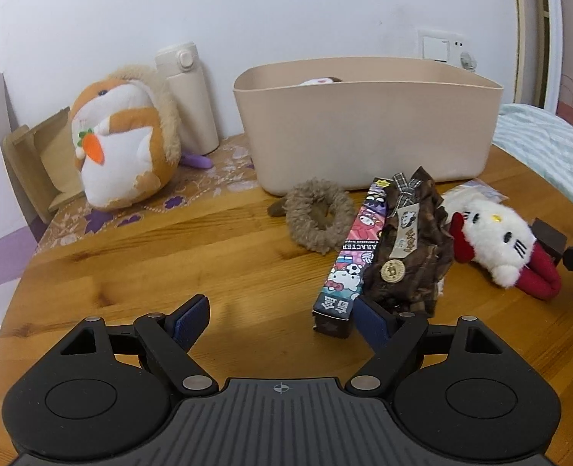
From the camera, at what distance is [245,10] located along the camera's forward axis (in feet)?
1.16

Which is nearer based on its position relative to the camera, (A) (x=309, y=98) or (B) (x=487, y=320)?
(B) (x=487, y=320)

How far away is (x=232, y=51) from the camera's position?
39.3 centimetres

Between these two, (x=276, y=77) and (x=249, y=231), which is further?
(x=276, y=77)

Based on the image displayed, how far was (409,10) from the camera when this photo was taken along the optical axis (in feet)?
1.30

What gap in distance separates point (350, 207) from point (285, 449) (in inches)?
8.78

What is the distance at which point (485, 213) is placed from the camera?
17.5 centimetres

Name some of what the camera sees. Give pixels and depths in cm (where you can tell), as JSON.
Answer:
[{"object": "fuzzy brown ring", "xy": [317, 220]}, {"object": "orange hamster plush", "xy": [124, 138], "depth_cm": 27.0}, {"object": "long cartoon-printed box", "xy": [353, 256], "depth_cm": 19.4}, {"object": "cream bottle", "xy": [189, 103], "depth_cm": 37.0}, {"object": "white cat plush", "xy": [500, 237], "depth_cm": 16.3}, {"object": "beige bin", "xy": [363, 134], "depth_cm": 24.2}]

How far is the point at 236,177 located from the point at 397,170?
195mm

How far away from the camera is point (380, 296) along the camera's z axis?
0.16 m

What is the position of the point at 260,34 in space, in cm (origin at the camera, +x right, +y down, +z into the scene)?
(-4.1, -32.4, 38.6)

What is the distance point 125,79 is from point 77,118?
0.08 meters

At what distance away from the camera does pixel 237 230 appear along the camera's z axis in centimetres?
27.4

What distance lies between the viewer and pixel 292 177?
279 mm

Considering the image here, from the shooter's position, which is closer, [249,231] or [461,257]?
[461,257]

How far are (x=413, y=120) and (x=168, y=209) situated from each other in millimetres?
283

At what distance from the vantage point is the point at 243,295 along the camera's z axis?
21.3cm

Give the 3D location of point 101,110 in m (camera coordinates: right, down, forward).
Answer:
(-0.213, -0.141, 0.257)
